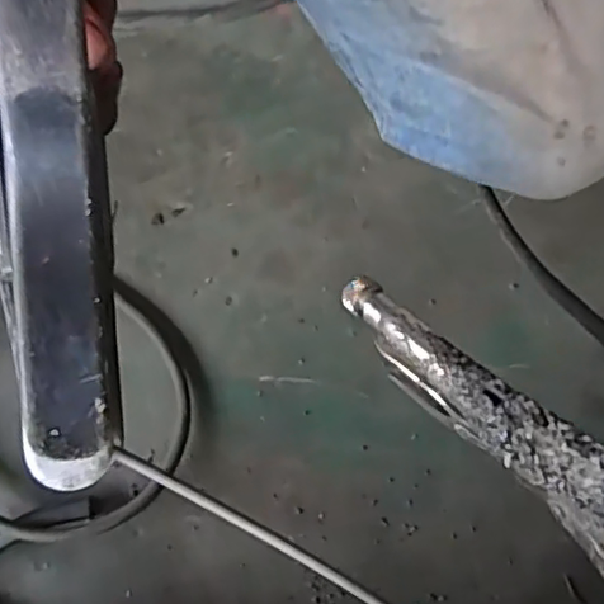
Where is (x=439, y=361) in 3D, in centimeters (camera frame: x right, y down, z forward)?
(5.8, 2.6, 31.8)

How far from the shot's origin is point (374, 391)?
563 mm

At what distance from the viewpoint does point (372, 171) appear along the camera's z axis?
0.619m

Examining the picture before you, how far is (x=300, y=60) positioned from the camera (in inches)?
25.22

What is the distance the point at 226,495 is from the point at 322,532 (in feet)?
0.246

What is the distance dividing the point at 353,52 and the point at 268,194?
20.0 cm

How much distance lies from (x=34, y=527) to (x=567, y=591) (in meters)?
0.375

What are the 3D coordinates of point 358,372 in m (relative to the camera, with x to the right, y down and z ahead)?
(0.043, 0.055, 0.568)

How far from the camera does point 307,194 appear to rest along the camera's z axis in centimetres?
60.8

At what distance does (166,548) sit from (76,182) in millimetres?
359

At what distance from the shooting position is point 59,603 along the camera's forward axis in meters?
0.498

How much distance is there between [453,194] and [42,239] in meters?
0.435

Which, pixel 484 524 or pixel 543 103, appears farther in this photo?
pixel 484 524

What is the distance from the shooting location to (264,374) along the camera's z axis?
0.562 metres

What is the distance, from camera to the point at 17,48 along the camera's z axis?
222 millimetres

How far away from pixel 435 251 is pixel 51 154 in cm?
42.2

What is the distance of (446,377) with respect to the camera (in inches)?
12.37

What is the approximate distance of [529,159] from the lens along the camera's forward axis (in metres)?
0.407

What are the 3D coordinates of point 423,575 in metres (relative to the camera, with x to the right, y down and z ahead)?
(0.086, 0.195, 0.518)

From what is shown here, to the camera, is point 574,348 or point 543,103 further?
point 574,348
